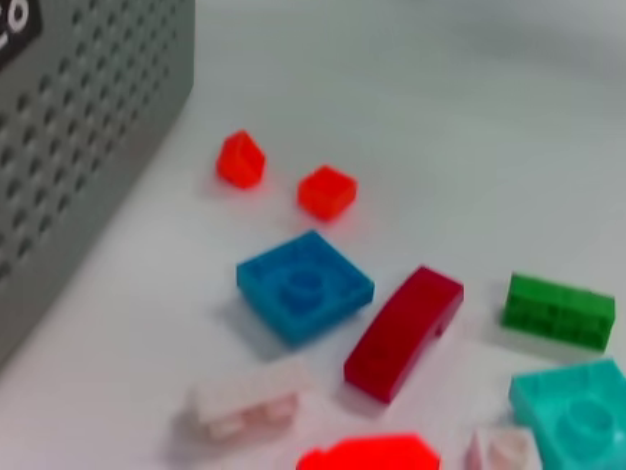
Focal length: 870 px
Now find how far the green block at <540, 308> is from the small white block at <496, 447>.
[a] 55 millimeters
[b] 87 millimeters
[c] 136 millimeters
[d] 35 millimeters
Answer: a
Is it the small white block at <496, 447> or the blue block at <302, 286> that's closer to the camera?
[a] the blue block
[b] the small white block
Answer: b
What is the distance between the camera and the green block at <540, 308>?
[a] 96 millimeters
[b] 450 millimeters
[c] 161 millimeters
[d] 269 millimeters
Answer: d
Give me the width of the blue block at <302, 286>, please.
[a] 33 millimeters
[b] 54 millimeters
[c] 21 millimeters
Answer: a
